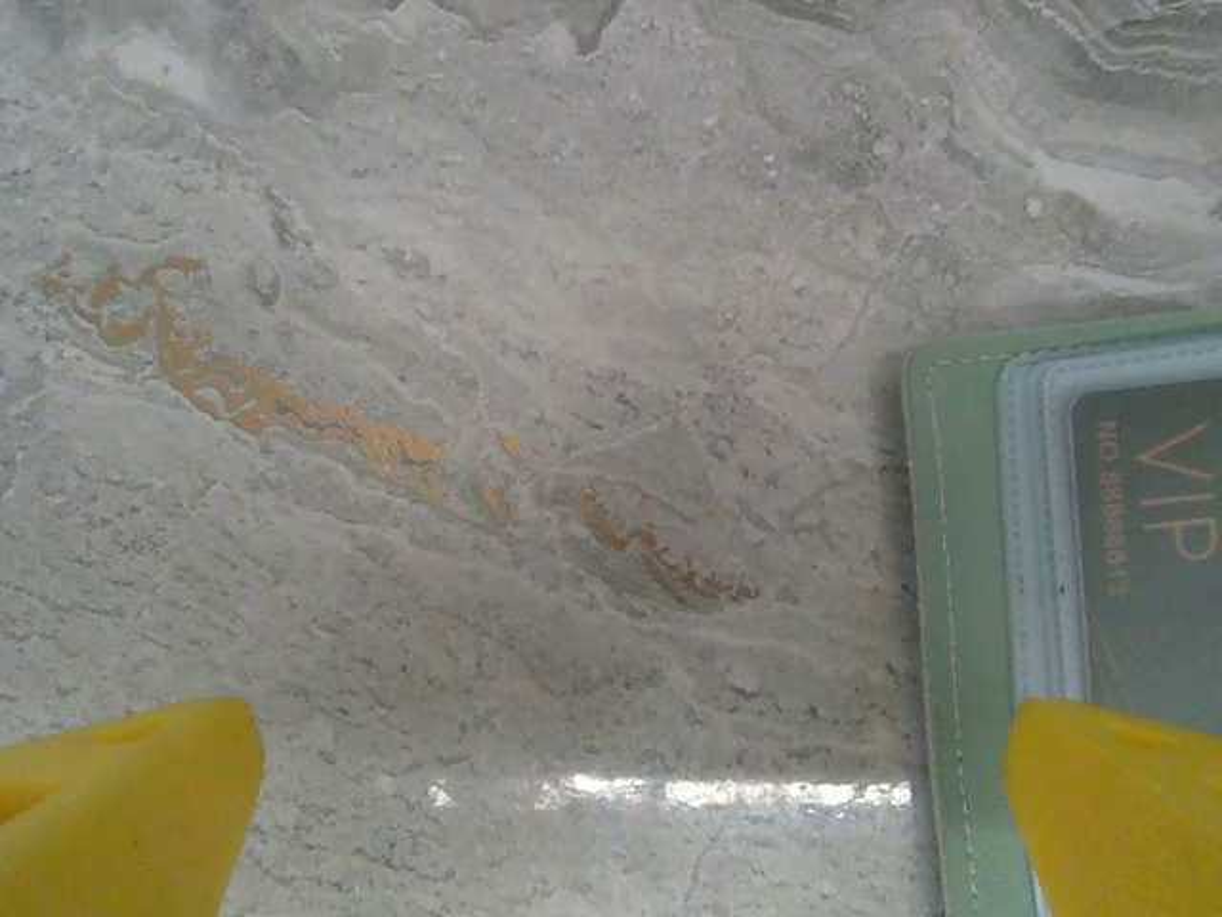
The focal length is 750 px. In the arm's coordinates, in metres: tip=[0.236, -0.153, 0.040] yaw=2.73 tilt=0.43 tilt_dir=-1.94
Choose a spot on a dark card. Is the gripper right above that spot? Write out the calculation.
Dark card: pixel (1165, 554)
Going straight down, the gripper lands at: (634, 676)
Gap right in the picture ≈ 0.076 m
Gap up in the picture ≈ 0.021 m
Picture right, in the arm's axes = (cos(yaw), sin(yaw)) = (cos(2.73), sin(2.73)) = (-0.916, 0.400)
Picture up, in the arm's axes = (-sin(yaw), cos(yaw)) = (-0.400, -0.916)
Move = gap right × picture right + gap up × picture up = 0.076 × (-0.916, 0.400) + 0.021 × (-0.400, -0.916) = (-0.078, 0.011) m
New position = tip + move = (0.236, -0.153) + (-0.078, 0.011) = (0.158, -0.142) m
Distance to move = √((-0.078)² + 0.011²) = 0.079 m
Lined up (within 0.02 m)? 0.079 ≥ 0.02, so no
